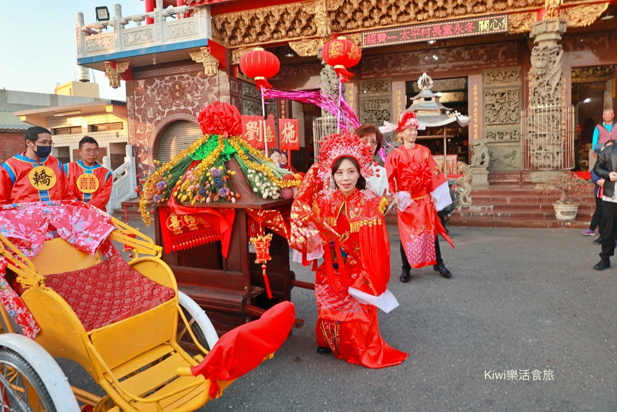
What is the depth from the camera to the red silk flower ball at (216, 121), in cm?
311.9
